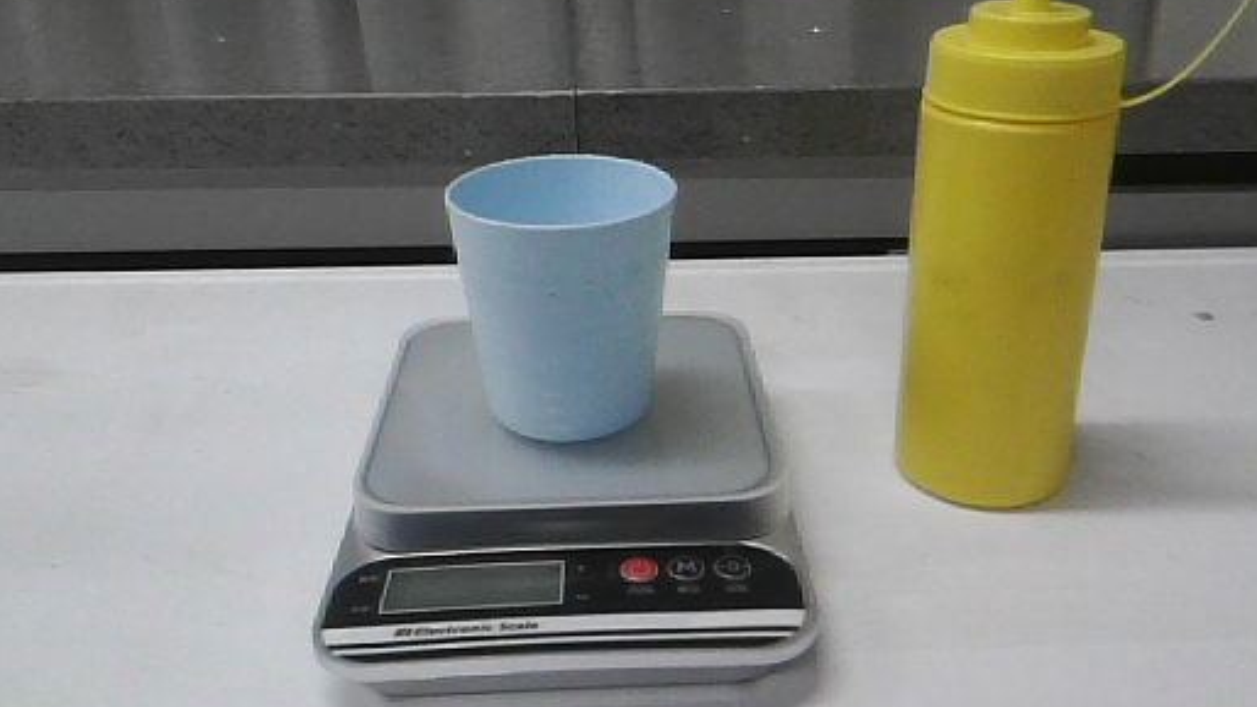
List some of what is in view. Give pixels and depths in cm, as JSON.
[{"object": "grey digital kitchen scale", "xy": [482, 556], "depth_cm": 37.7}]
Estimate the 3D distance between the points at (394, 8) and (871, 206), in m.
0.729
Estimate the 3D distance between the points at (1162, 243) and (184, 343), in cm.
52.4
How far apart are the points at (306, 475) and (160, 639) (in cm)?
10.1
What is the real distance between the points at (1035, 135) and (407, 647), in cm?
24.7
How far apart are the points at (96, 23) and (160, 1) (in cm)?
7.7
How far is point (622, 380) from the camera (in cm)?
39.8
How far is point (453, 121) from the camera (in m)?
0.628
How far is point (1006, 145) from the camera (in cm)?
38.2
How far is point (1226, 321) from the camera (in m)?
0.582
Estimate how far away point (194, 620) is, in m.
0.385
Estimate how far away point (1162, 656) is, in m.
0.360
